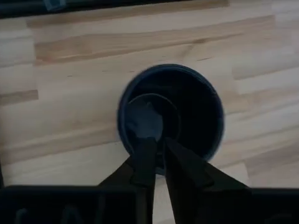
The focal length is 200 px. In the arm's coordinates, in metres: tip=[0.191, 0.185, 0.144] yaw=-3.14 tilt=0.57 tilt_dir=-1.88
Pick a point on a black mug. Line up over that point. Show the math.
Black mug: pixel (170, 112)
Spot straight below the gripper: (128, 151)
Offset right in the image: about 0.054 m
Offset up in the image: about 0.051 m
Image right, in the arm's axes = (cos(yaw), sin(yaw)) = (cos(-3.14), sin(-3.14)) = (-1.000, -0.002)
Image up, in the arm's axes = (-sin(yaw), cos(yaw)) = (0.002, -1.000)
Move = offset right * image right + offset up * image up = 0.054 * (-1.000, -0.002) + 0.051 * (0.002, -1.000) = (-0.054, -0.051) m
New position = tip + move = (0.191, 0.185) + (-0.054, -0.051) = (0.137, 0.134) m
Length of the move = sqrt((-0.054)^2 + (-0.051)^2) = 0.074 m
Already lined up (within 0.02 m)? 0.074 >= 0.02, so no
